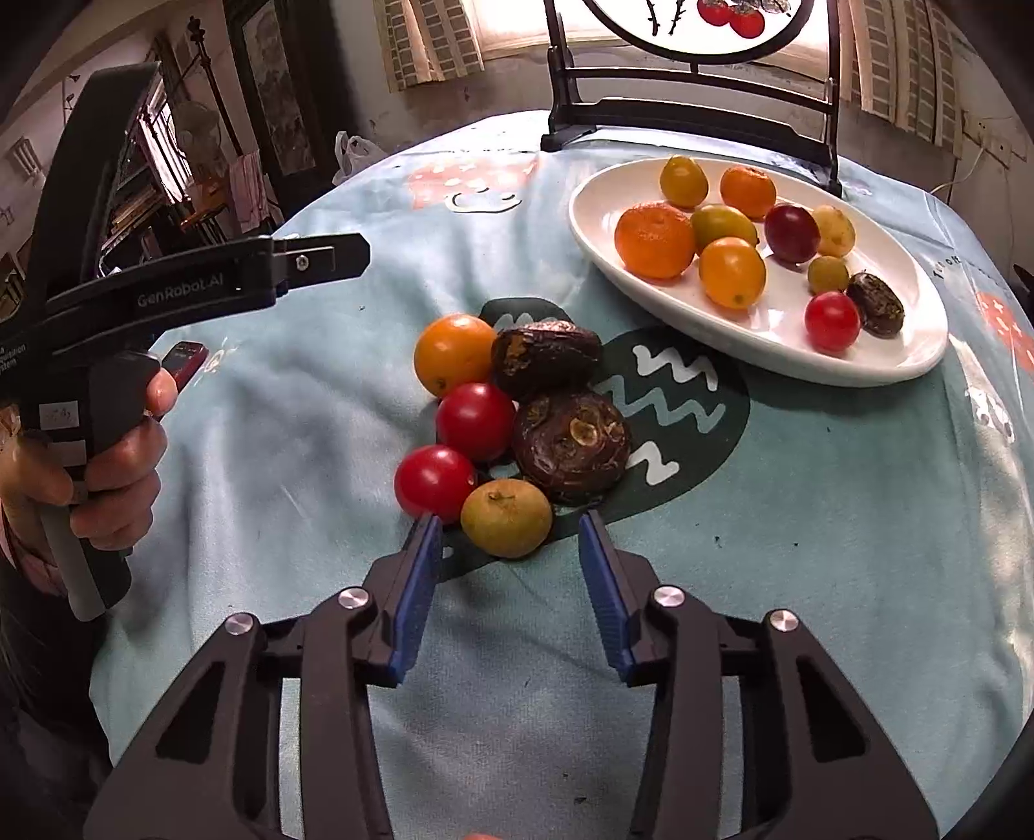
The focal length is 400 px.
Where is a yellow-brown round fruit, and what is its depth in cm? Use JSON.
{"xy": [508, 517], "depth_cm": 11.7}
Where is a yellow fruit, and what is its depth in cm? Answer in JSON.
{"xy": [684, 182], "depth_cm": 23.2}
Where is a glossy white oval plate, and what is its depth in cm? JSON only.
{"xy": [598, 202], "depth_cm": 23.3}
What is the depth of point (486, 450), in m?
0.15
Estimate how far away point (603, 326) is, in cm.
19.0
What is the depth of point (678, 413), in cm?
15.4
